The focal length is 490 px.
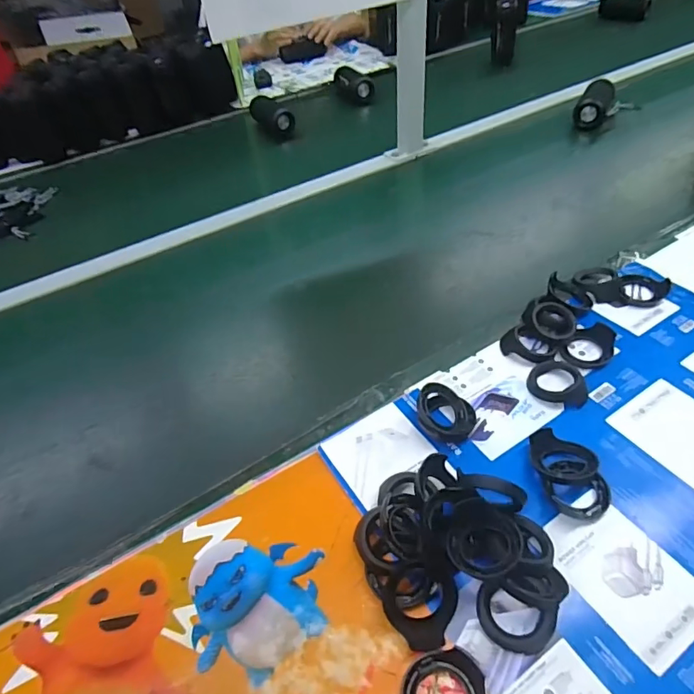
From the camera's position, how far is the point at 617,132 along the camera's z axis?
1101mm

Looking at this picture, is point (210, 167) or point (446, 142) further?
point (210, 167)

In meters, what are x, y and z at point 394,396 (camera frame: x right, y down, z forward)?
(0.057, 0.059, 0.581)

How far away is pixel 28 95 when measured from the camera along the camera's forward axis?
116.5 centimetres

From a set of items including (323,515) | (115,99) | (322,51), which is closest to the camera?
(323,515)

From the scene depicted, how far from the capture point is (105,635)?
41.6 cm

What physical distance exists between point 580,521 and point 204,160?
143.6cm

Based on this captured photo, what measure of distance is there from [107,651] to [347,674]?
0.665 feet

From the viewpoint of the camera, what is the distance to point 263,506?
0.49 metres

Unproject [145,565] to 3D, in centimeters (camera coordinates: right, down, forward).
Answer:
(-19.0, 20.7, 46.0)

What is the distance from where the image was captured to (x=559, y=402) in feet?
1.83

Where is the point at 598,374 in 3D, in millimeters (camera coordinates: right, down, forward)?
(301, 33, 583)

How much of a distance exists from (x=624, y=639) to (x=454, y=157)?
97.6 cm

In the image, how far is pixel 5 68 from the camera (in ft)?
4.53

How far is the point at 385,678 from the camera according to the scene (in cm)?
38.3

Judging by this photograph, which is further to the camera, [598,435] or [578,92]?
[578,92]

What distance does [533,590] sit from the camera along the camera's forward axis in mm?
403

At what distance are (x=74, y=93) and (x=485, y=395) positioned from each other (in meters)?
1.21

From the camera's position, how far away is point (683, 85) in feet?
4.07

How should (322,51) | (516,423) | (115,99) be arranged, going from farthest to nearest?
(322,51) → (115,99) → (516,423)

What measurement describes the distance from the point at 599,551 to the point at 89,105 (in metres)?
1.38

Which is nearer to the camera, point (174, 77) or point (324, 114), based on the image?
point (174, 77)

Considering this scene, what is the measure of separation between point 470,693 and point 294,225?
0.79 meters
